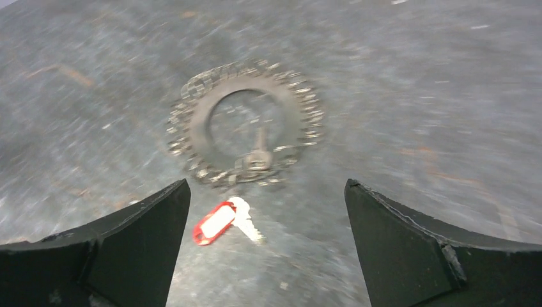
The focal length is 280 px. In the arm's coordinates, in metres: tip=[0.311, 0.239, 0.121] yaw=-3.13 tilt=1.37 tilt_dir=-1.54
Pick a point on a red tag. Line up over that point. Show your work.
Red tag: pixel (214, 223)
Going straight down, the gripper lands at: (279, 230)
Error right in the image ≈ -0.062 m
Error up in the image ≈ 0.009 m
Image right, in the arm's axes = (cos(yaw), sin(yaw)) = (cos(-3.13), sin(-3.13)) = (-1.000, -0.012)
Image up, in the arm's axes = (-sin(yaw), cos(yaw)) = (0.012, -1.000)
Move = error right × image right + error up × image up = -0.062 × (-1.000, -0.012) + 0.009 × (0.012, -1.000) = (0.062, -0.008) m
Target = tip + move = (0.311, 0.239) + (0.062, -0.008) = (0.373, 0.231) m
Length of the move = √(0.062² + (-0.008)²) = 0.063 m
Lined up to begin with (within 0.02 m)? 0.063 ≥ 0.02, so no
